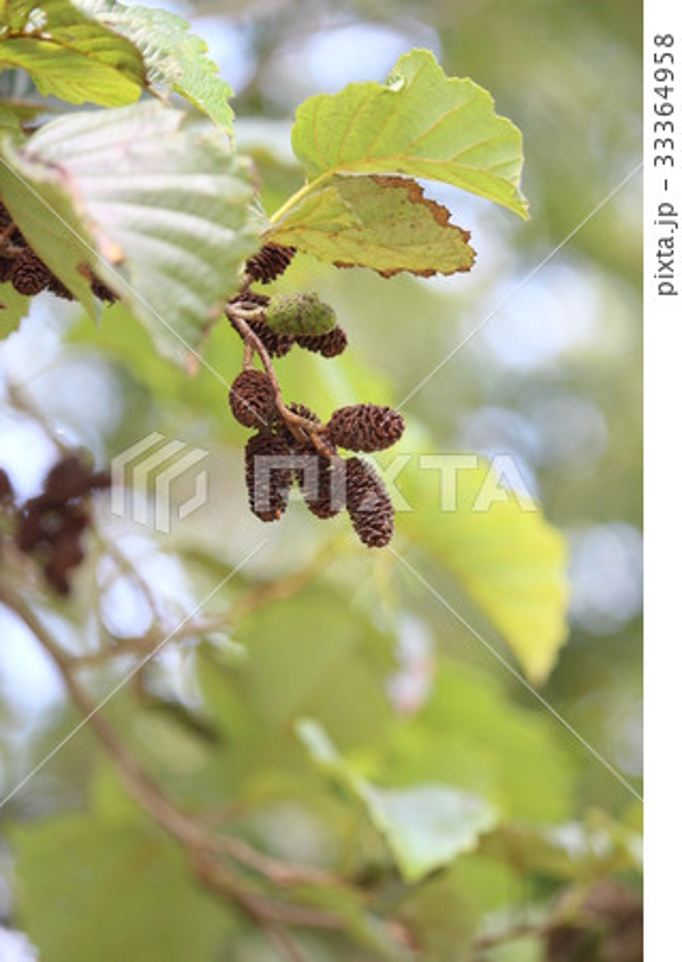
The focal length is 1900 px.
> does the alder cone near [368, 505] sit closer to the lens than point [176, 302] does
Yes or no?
No.
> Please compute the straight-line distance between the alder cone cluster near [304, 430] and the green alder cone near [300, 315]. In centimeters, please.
2.5
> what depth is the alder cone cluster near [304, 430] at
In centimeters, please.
38.8
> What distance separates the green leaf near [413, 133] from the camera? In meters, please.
0.391
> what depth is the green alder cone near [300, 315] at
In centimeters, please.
37.7
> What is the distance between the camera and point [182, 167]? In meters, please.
0.349
